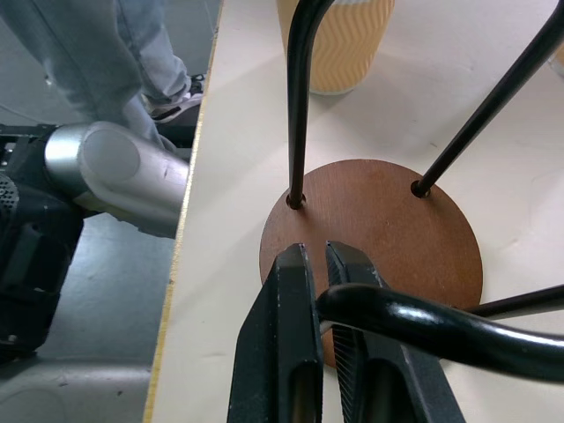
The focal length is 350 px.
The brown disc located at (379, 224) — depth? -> About 17 cm
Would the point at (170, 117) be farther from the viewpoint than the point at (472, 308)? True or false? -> True
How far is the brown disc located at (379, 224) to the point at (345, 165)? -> About 4 cm
